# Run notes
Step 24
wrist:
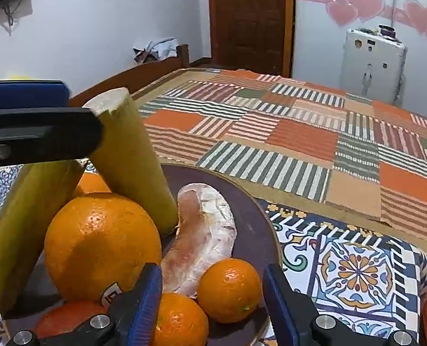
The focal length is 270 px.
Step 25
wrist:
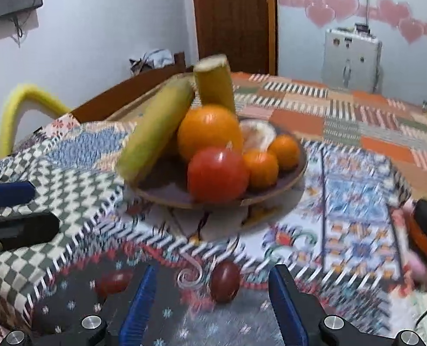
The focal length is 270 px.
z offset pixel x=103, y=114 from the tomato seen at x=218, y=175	74.4cm.
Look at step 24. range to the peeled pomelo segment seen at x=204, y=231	16.0cm.
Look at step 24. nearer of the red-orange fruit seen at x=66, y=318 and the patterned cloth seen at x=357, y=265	The red-orange fruit.
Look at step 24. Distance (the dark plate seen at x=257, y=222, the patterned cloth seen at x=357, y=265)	8.4cm.
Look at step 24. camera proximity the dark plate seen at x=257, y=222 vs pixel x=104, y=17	The dark plate seen at x=257, y=222.
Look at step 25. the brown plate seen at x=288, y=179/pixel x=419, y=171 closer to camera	The brown plate seen at x=288, y=179.
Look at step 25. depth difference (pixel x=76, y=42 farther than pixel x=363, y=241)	117.5cm.
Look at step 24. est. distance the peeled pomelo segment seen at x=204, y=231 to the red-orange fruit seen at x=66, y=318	9.7cm.
